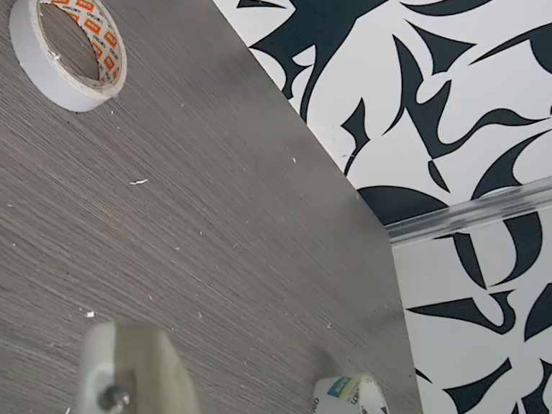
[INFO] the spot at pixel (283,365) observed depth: 20 in
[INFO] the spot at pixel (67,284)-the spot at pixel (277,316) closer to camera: the spot at pixel (67,284)
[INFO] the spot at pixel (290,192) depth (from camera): 26 in
